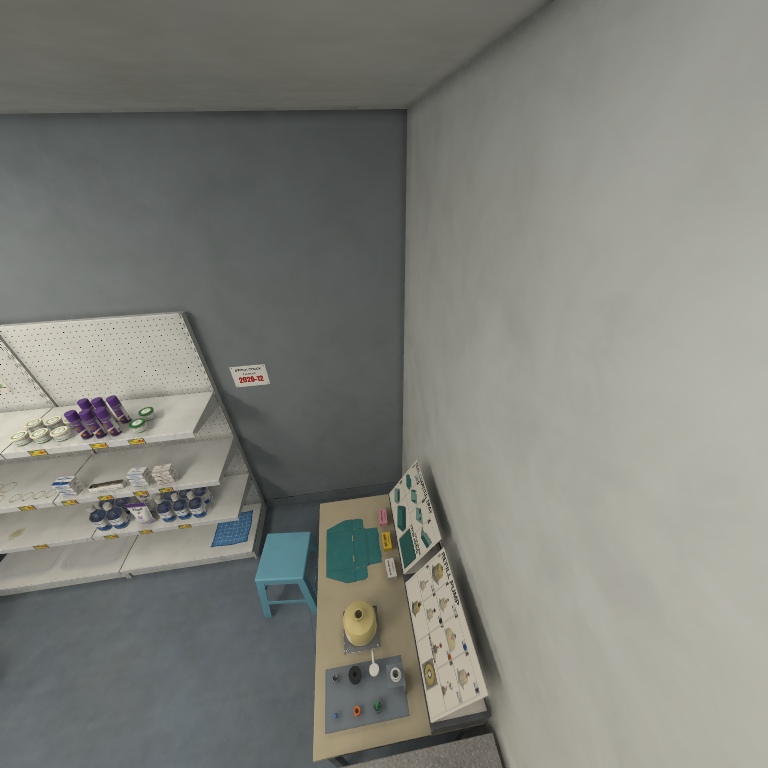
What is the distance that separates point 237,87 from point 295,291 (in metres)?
0.871

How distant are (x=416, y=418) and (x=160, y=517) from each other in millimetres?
1842

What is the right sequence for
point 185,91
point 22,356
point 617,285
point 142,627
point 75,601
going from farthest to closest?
point 75,601
point 142,627
point 22,356
point 185,91
point 617,285

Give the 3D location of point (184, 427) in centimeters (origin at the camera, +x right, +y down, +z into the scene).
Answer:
(-105.7, 23.1, 163.7)

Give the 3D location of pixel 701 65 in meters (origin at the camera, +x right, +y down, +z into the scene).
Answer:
(0.297, -0.298, 0.288)

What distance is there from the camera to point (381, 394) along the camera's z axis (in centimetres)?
217.3

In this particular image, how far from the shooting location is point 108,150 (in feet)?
4.121

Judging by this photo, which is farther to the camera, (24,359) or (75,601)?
(75,601)

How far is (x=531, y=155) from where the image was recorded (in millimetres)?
543

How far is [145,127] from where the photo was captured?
1.233 metres

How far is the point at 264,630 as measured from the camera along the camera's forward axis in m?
1.975

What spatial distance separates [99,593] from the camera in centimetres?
217.3

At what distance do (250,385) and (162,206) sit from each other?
1009 millimetres

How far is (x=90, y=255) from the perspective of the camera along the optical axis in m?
1.453

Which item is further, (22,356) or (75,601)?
(75,601)

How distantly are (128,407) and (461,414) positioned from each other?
1.895m

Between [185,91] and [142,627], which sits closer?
[185,91]

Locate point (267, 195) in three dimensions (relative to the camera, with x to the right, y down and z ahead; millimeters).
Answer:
(-535, -866, 1419)

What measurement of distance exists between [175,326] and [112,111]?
0.878m

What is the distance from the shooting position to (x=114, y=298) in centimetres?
157.4

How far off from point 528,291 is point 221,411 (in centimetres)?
196.7

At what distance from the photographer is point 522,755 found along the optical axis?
2.749ft

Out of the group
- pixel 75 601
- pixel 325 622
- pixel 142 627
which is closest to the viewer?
pixel 325 622
